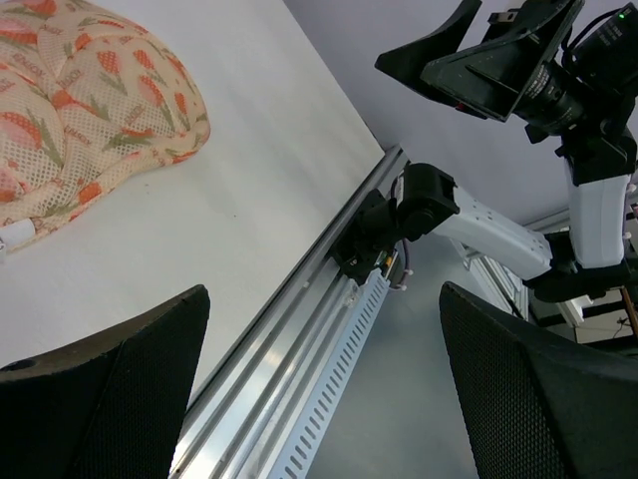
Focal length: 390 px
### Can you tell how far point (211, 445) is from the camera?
32.8 centimetres

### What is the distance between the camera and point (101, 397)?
7.9 centimetres

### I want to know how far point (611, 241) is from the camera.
48.3 centimetres

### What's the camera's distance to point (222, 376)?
35.8 centimetres

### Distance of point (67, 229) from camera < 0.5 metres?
yes

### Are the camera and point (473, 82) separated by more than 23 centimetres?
yes

